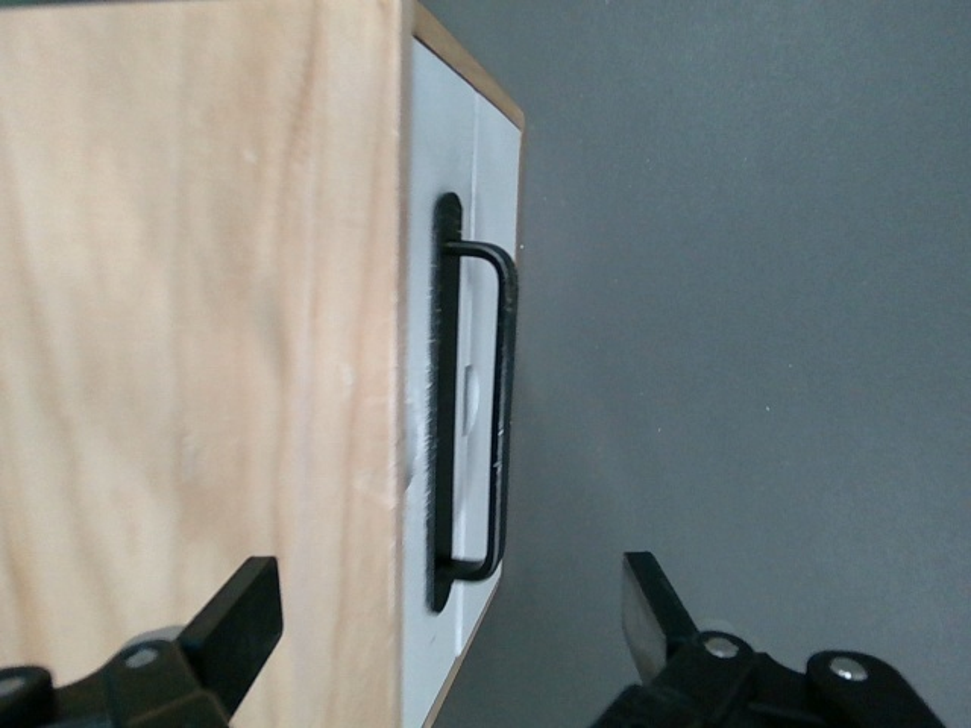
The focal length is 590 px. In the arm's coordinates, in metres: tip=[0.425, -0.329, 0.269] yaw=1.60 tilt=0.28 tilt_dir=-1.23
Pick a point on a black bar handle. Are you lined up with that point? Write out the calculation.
Black bar handle: pixel (501, 411)
Spot straight below the gripper: (575, 391)
Gap right in the image ≈ -0.014 m
Gap up in the image ≈ 0.023 m, after correcting for the viewing angle (in raw pixels, the point is below the landing spot)
Image right, in the arm's axes = (cos(yaw), sin(yaw)) = (cos(1.60), sin(1.60)) = (-0.029, 1.000)
Image up, in the arm's axes = (-sin(yaw), cos(yaw)) = (-1.000, -0.029)
Move = gap right · image right + gap up · image up = -0.014 · (-0.029, 1.000) + 0.023 · (-1.000, -0.029) = (-0.023, -0.015) m
Goal = tip + move = (0.425, -0.329) + (-0.023, -0.015) = (0.402, -0.344) m
Distance to move = √((-0.023)² + (-0.015)²) = 0.027 m
Lined up (within 0.02 m)? 0.027 ≥ 0.02, so no
